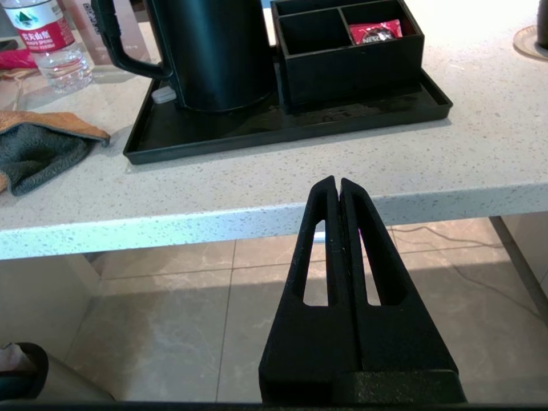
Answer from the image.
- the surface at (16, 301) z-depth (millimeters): 1098
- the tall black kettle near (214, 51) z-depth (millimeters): 421
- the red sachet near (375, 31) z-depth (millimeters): 467
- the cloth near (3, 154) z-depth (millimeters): 417
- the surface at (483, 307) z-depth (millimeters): 1107
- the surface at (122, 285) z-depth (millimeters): 1422
